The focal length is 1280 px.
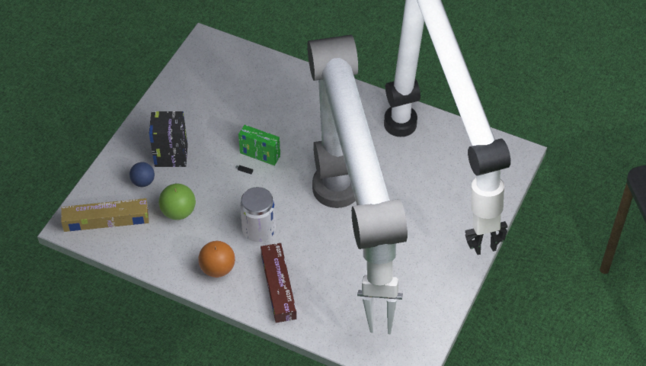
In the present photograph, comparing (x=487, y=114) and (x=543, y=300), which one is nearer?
(x=543, y=300)

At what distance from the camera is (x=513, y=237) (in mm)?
3872

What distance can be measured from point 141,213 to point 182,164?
0.180 metres

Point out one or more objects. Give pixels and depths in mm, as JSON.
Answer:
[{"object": "box", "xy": [104, 215], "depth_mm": 2819}]

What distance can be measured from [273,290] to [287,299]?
36mm

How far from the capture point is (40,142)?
4.096m

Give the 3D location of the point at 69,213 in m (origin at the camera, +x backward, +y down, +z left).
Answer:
(-2.821, 0.068, 0.557)

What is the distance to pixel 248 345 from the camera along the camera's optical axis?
3646 millimetres

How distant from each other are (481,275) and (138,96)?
1794mm

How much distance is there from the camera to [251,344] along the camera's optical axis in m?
3.648

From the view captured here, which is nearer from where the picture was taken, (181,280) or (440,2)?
(440,2)

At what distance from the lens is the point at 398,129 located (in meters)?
2.979

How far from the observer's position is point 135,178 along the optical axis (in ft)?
9.435

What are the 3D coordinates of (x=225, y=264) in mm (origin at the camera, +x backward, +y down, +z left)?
(-2720, 172, 208)

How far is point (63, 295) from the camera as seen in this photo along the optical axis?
374.6 centimetres

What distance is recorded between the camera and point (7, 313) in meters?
3.708

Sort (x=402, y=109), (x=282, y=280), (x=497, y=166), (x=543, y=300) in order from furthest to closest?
1. (x=543, y=300)
2. (x=402, y=109)
3. (x=282, y=280)
4. (x=497, y=166)

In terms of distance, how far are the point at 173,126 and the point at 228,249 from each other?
32.8 centimetres
